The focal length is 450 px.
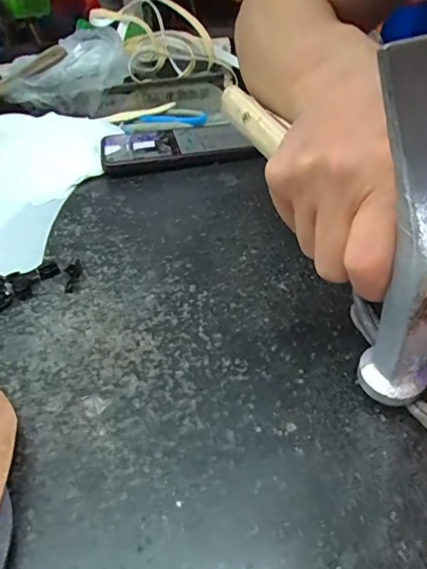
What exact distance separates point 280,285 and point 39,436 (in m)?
0.16

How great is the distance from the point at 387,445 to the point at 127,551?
4.55 inches

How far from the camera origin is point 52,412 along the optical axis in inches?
8.67

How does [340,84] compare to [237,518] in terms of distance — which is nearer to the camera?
[237,518]

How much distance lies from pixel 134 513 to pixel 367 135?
0.578 ft

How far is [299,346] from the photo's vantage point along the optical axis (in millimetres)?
244

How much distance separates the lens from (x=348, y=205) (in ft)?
0.57

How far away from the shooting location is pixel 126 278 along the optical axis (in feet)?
0.99

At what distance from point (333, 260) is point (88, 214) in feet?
0.80

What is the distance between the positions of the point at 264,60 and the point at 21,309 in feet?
0.75

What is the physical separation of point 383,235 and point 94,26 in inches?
23.53

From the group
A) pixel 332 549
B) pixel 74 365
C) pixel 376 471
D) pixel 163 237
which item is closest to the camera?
pixel 332 549

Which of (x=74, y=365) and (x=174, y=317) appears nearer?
(x=74, y=365)

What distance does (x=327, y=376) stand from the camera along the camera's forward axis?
22.5 cm

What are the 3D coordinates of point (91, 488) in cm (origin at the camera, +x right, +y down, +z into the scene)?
(-5.2, 8.7, 18.9)

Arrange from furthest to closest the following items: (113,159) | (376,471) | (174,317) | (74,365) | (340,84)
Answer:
1. (113,159)
2. (174,317)
3. (74,365)
4. (340,84)
5. (376,471)

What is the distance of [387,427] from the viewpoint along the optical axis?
0.661 ft

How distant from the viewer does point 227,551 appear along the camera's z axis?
0.17 metres

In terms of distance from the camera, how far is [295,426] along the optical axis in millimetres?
204

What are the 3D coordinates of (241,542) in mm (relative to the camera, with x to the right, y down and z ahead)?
(11, 97, 168)

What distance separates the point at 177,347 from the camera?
249 millimetres

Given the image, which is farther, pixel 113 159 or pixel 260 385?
pixel 113 159

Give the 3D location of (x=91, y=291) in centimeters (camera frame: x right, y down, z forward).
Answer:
(-8.1, 0.5, 29.4)
